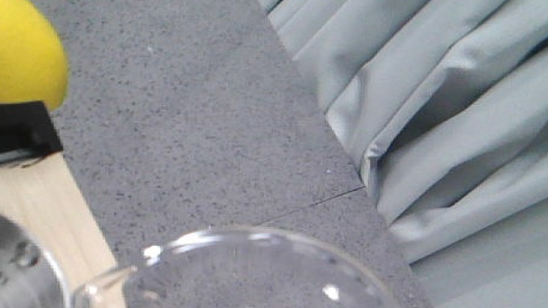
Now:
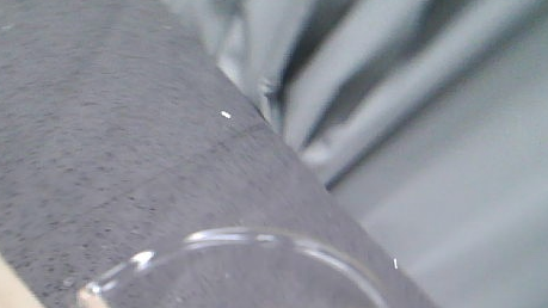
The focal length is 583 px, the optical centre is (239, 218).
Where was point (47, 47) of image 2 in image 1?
[181, 75]
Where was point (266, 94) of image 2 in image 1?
[370, 159]
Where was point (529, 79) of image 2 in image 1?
out of view
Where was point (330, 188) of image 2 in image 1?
[414, 266]
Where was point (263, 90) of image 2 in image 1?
[368, 153]
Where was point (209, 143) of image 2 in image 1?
[310, 197]
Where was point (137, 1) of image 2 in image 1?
[263, 45]
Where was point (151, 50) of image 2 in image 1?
[269, 94]
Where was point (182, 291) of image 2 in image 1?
moved
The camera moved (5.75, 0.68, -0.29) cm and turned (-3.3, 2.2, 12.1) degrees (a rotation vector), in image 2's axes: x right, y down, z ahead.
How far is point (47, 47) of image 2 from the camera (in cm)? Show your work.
Same point in image 1: (181, 75)
Lens distortion: small
With the camera's turn undone = (181, 75) rotated by (3.3, -2.2, -12.1) degrees = (124, 56)
Disparity in x = 124 − 47 = 77 px
Pixels from centre = 124 − 239 = -115 px
Depth = (focal length × move right − pixels from centre × move ahead) / disparity = (583 × 5.75 − (-115) × (-0.29)) / 77 = (3352.25 − 33.35) / 77 = 3318.9 / 77 = 43.1 cm
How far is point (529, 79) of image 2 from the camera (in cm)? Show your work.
Same point in image 1: out of view, so can't triangulate
Depth by eye ≈ 47.7 cm
